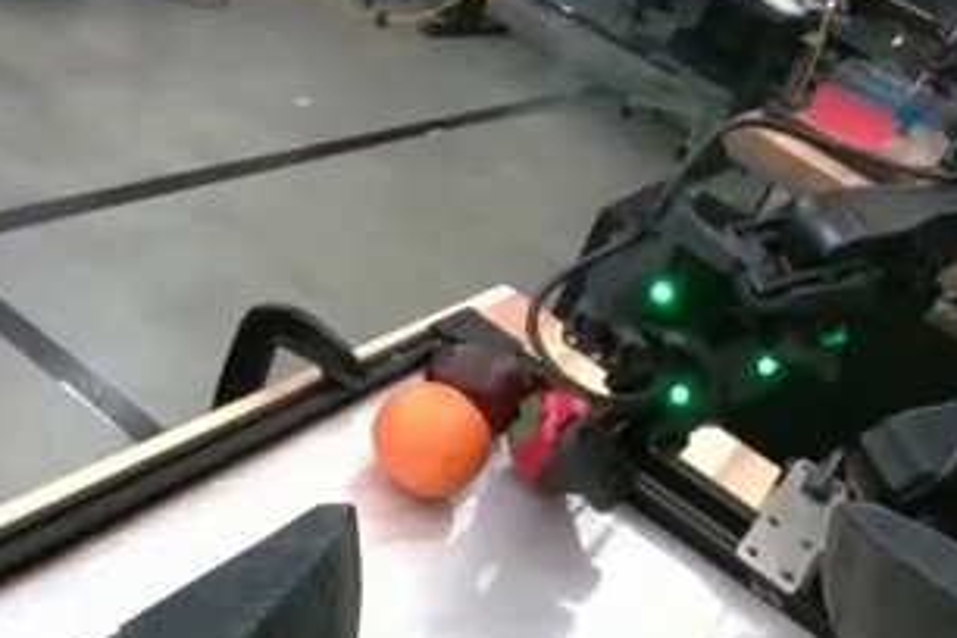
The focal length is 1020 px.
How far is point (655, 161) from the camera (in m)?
4.441
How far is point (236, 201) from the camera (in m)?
2.701
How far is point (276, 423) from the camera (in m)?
0.659
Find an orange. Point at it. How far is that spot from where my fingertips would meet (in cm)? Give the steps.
Where the fingertips would meet: pixel (595, 556), depth ≈ 11.0 cm
Orange: pixel (433, 430), depth ≈ 64.4 cm
Forward = object depth - fingertip depth = 64.4 - 11.0 = 53.4 cm
Right of the fingertips ≈ -5.3 cm
Down from the fingertips ≈ 1.3 cm
Straight-line distance = sqrt(forward^2 + right^2 + down^2) = sqrt(53.4^2 + (-5.3)^2 + 1.3^2) = 53.7 cm
